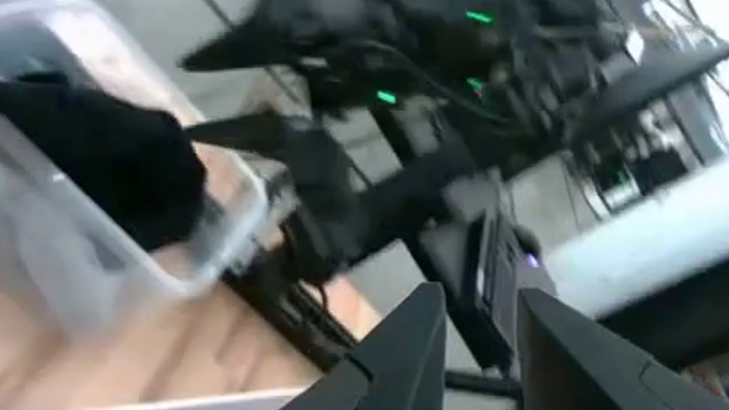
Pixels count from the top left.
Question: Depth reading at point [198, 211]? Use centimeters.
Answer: 61

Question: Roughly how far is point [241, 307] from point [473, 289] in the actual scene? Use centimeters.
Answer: 46

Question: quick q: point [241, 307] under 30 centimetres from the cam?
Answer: no

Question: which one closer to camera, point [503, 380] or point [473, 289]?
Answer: point [503, 380]

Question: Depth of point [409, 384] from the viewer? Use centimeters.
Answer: 7

